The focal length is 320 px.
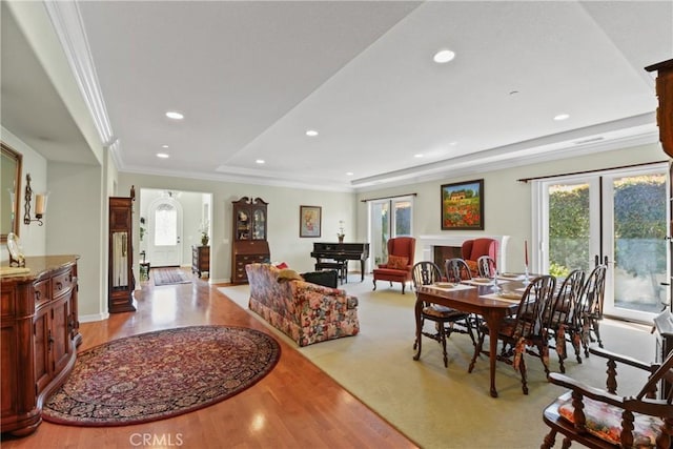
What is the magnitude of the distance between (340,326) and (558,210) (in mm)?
4254

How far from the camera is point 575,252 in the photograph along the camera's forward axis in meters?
5.14

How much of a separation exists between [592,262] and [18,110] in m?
7.04

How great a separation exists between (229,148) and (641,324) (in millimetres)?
6677

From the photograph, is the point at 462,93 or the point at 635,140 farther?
the point at 635,140

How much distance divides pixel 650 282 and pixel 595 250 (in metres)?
0.72

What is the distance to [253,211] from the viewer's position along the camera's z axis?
8062 mm

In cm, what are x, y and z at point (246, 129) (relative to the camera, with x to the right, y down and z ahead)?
(-120, -127, 425)

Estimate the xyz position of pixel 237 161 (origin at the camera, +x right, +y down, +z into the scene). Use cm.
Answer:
(-213, -135, 680)

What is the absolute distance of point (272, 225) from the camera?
859cm

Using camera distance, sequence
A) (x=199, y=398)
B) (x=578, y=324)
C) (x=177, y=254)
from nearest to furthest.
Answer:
(x=199, y=398), (x=578, y=324), (x=177, y=254)

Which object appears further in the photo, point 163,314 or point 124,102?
point 163,314

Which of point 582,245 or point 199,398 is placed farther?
point 582,245

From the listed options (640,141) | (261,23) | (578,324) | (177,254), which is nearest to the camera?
(261,23)

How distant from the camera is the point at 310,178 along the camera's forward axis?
862 centimetres

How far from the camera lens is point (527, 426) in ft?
7.02

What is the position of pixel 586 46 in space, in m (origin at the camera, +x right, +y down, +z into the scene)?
(1.89, -1.35, 2.41)

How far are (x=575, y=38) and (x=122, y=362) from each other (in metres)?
4.77

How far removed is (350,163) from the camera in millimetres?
6785

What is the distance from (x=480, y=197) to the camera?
21.1 feet

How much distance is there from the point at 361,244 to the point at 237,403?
564cm

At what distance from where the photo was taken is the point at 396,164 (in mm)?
6902

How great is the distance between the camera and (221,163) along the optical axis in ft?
21.4
